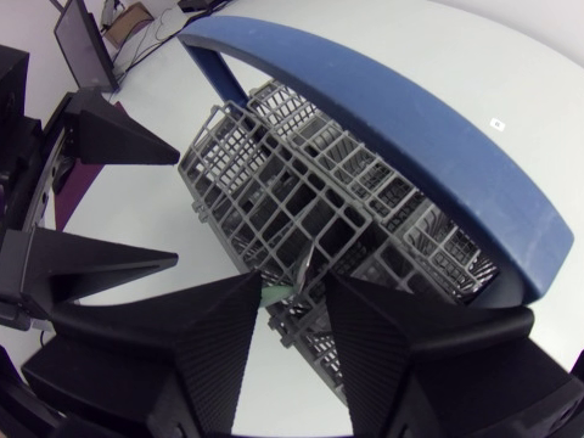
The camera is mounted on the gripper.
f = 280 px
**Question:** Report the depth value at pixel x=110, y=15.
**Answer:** 28.7 in.

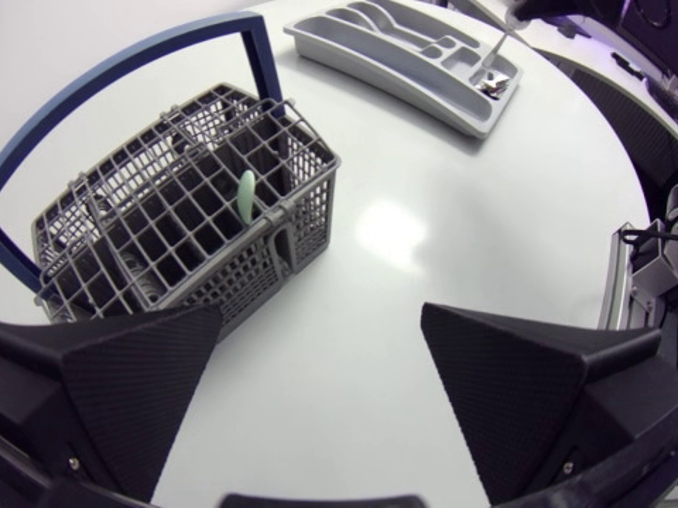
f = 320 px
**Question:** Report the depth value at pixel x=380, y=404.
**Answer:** 9.8 in.

